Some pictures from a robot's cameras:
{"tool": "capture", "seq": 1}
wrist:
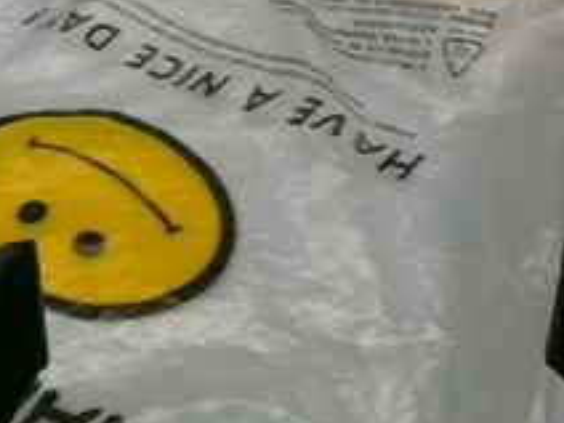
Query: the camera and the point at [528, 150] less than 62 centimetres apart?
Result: yes
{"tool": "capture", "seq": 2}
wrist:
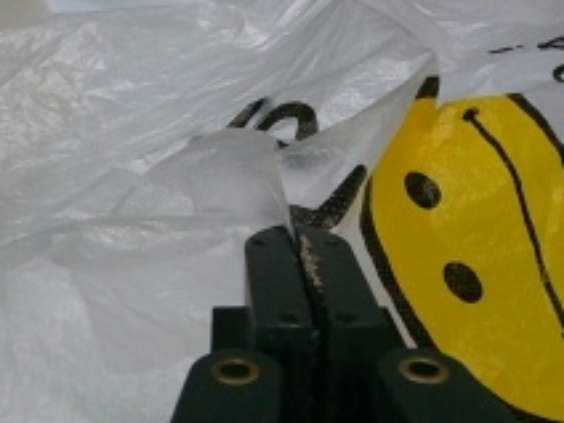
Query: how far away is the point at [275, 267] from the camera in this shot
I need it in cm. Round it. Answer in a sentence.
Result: Measured from the camera, the point at [275, 267] is 10 centimetres away.
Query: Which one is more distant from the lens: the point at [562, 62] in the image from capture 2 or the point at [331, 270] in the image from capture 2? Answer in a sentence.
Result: When the point at [562, 62] in the image from capture 2 and the point at [331, 270] in the image from capture 2 are compared by camera distance, the farther is the point at [562, 62] in the image from capture 2.
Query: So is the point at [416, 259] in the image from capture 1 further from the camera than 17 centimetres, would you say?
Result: yes
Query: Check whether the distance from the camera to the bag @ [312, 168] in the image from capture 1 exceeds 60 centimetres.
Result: no
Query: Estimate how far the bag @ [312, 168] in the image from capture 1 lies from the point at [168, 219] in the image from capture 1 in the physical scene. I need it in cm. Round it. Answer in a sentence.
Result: The distance of the point at [168, 219] in the image from capture 1 from the bag @ [312, 168] in the image from capture 1 is about 6 centimetres.
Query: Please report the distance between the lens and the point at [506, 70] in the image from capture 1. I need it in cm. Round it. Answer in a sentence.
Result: Along the camera's viewing axis, the point at [506, 70] in the image from capture 1 is 30 centimetres out.
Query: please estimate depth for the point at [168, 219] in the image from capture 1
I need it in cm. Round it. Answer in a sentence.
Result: From where the picture was taken, the point at [168, 219] in the image from capture 1 is about 22 centimetres away.
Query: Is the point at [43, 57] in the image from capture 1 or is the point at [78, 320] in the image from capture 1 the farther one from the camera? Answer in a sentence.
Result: Of the point at [43, 57] in the image from capture 1 and the point at [78, 320] in the image from capture 1, the one sitting further away is the point at [43, 57] in the image from capture 1.
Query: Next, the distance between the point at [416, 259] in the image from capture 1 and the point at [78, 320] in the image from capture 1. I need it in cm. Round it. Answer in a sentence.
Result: The point at [78, 320] in the image from capture 1 lies at a distance from the point at [416, 259] in the image from capture 1 of about 12 centimetres.
